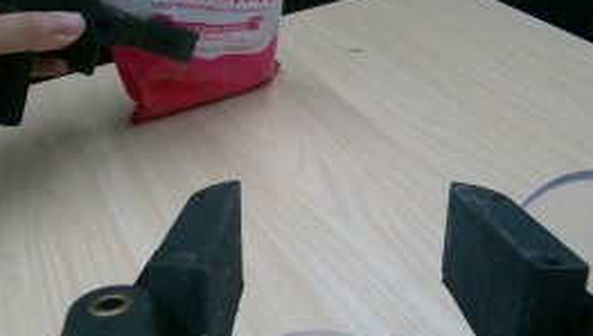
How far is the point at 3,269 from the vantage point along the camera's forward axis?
29.5cm

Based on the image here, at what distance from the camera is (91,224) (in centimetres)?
32.3

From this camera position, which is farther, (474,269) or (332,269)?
(332,269)

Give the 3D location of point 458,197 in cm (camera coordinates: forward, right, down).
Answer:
(9.6, 3.2, 0.6)

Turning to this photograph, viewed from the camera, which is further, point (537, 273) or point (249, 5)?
point (249, 5)

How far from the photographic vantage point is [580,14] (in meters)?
1.435

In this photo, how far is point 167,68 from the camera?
1.225ft

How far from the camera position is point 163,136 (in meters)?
0.393

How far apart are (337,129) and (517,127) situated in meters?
0.146

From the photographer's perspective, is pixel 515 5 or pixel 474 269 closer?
pixel 474 269

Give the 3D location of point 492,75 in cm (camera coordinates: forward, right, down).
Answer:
(45.7, 18.3, -8.6)

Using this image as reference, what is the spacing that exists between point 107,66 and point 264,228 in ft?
0.873

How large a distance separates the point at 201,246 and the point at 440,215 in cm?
27.1

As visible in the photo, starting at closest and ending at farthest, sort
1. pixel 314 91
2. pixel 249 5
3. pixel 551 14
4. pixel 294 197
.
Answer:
pixel 294 197 < pixel 249 5 < pixel 314 91 < pixel 551 14

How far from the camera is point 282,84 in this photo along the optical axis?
0.449 metres

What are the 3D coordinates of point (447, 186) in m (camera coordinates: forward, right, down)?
(0.345, 0.107, 0.013)

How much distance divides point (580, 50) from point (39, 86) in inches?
20.66

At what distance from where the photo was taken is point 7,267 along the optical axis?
297 millimetres

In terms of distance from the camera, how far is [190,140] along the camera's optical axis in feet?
1.272

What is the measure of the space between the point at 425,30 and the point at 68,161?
1.230ft

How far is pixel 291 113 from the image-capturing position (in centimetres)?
41.4

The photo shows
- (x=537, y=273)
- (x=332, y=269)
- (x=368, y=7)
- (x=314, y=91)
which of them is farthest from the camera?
(x=368, y=7)

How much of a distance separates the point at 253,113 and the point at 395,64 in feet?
0.505
